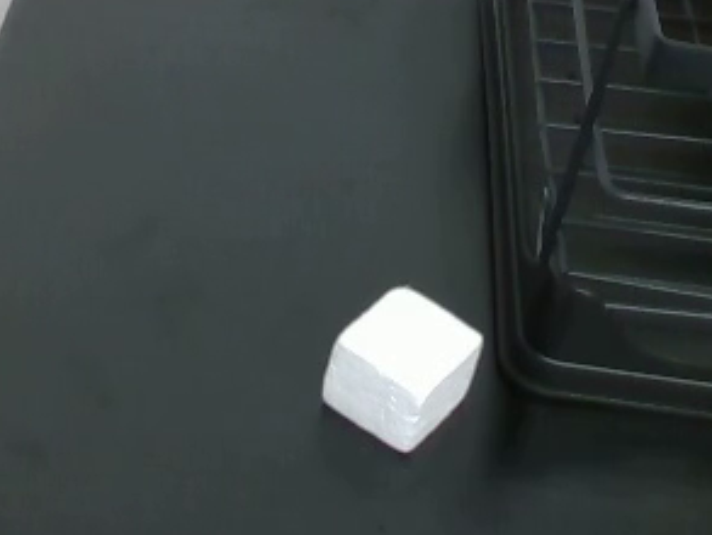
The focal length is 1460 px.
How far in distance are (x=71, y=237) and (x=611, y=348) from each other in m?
0.190

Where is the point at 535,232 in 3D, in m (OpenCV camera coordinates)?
(0.063, -0.012, 0.513)

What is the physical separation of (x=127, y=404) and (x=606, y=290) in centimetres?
16.1

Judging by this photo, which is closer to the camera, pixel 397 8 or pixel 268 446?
pixel 268 446

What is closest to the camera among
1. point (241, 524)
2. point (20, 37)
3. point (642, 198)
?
point (241, 524)

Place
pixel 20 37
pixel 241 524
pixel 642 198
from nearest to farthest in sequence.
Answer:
pixel 241 524
pixel 642 198
pixel 20 37

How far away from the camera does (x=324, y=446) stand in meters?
0.454

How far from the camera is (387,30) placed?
0.655 metres

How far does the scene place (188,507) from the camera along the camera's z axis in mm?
429

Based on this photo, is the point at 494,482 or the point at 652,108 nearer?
the point at 494,482

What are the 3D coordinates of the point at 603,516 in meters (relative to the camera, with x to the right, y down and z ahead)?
(0.076, 0.077, 0.447)

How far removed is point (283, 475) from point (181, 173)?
0.503ft

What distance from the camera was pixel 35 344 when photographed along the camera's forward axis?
474 millimetres

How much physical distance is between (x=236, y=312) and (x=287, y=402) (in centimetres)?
4.5

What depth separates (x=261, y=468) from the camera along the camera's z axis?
1.457 ft

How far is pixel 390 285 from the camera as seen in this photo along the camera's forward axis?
0.520 m

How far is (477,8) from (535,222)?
19.3cm

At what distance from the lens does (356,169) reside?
0.571 meters

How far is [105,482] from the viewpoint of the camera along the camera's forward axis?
0.433 metres

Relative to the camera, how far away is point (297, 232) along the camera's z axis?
21.08 inches

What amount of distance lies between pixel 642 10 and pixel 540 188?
0.124 meters

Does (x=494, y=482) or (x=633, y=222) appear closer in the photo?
(x=494, y=482)

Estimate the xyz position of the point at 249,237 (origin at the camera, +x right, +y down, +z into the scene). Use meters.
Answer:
(-0.038, -0.011, 0.529)
